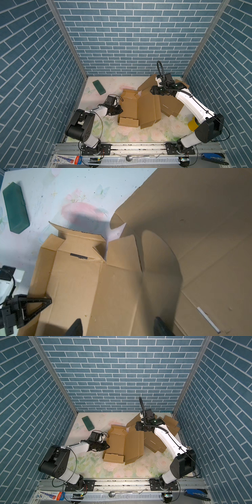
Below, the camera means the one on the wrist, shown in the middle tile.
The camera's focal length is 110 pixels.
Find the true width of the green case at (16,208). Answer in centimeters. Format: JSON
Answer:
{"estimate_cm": 7.8}
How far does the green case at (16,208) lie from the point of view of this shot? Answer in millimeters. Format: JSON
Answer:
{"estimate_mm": 441}
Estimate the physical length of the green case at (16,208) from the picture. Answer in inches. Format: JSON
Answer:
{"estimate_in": 8.0}
